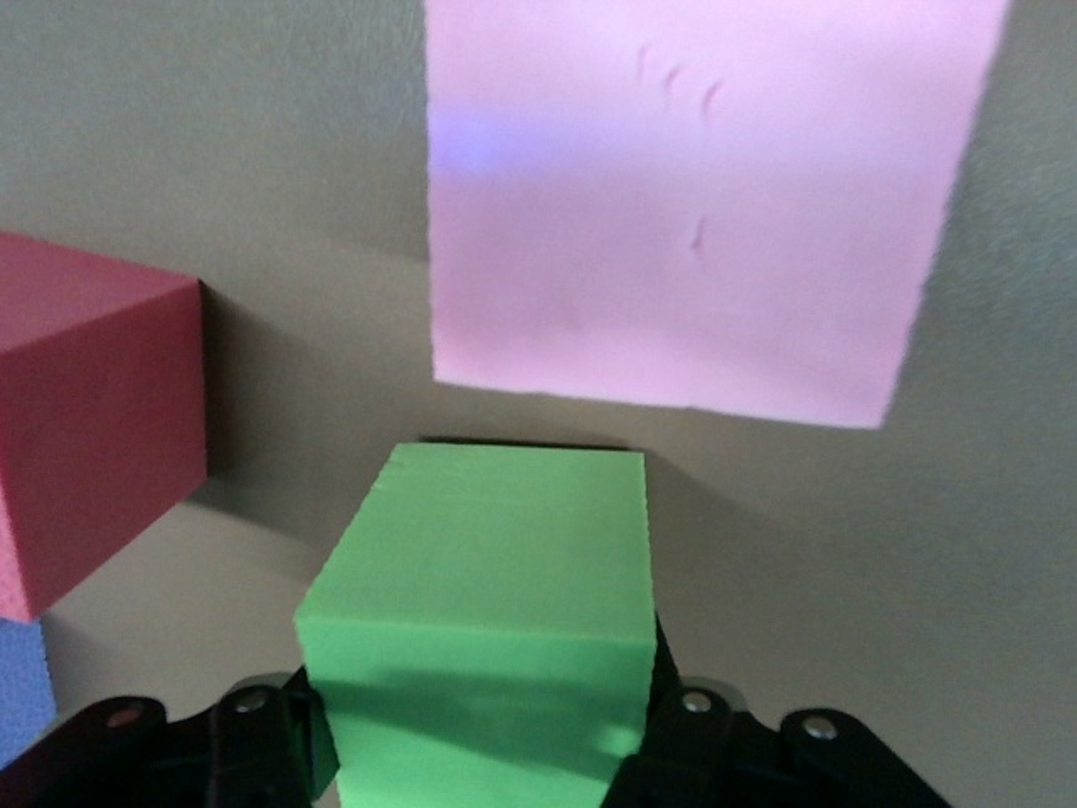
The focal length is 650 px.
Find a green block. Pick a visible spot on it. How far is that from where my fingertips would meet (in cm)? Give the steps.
Where the fingertips would meet: pixel (502, 658), depth ~ 16.4 cm
Green block: pixel (477, 618), depth ~ 11.0 cm
Forward = object depth - fingertip depth = 11.0 - 16.4 = -5.4 cm
Right of the fingertips ~ -0.1 cm
Down from the fingertips ~ -2.7 cm
Total distance = sqrt(forward**2 + right**2 + down**2) = sqrt((-5.4)**2 + (-0.1)**2 + (-2.7)**2) = 6.0 cm
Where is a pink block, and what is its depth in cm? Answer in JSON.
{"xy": [103, 403], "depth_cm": 13.7}
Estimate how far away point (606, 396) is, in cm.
9.1
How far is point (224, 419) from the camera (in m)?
0.17
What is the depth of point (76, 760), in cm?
9.5
